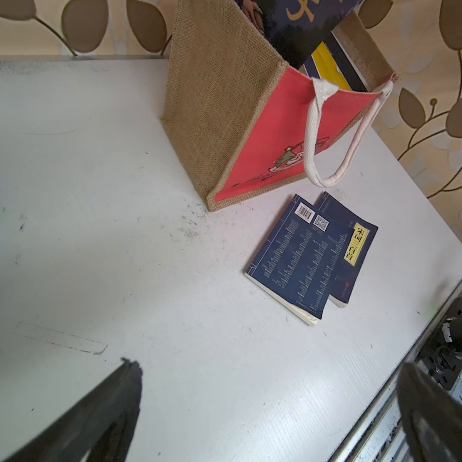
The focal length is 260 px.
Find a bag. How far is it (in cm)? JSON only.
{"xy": [277, 131], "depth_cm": 32.3}
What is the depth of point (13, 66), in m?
0.405
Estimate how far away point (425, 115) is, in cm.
68.5
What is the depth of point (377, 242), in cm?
53.6
